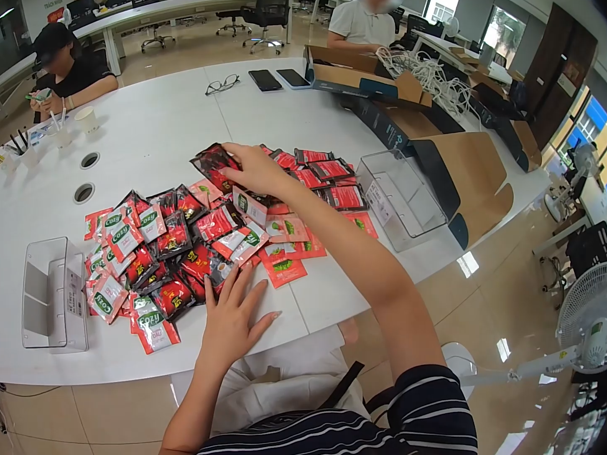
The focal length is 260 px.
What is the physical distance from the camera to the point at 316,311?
411 millimetres

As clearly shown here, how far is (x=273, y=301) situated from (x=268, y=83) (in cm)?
70.6

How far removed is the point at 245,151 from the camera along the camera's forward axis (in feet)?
1.212

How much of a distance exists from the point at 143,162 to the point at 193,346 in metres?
0.436

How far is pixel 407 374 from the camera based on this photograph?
23.4 cm

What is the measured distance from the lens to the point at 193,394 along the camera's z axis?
0.294 metres

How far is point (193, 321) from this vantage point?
35.4 centimetres

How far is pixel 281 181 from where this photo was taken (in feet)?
1.127

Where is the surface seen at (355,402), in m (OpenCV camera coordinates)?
(0.130, 0.388, 0.466)

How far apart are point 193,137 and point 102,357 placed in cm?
53.6

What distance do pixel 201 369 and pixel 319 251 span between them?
0.283 meters

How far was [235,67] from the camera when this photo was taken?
0.818m

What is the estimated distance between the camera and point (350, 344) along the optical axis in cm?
59.4

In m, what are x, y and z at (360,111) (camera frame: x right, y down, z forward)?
(0.182, -0.348, 0.711)

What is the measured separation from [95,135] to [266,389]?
32.77 inches

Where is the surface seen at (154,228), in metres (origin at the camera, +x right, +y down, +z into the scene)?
(-0.261, 0.003, 0.396)

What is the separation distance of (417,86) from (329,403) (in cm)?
91.0

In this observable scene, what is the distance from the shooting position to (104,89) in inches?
26.12
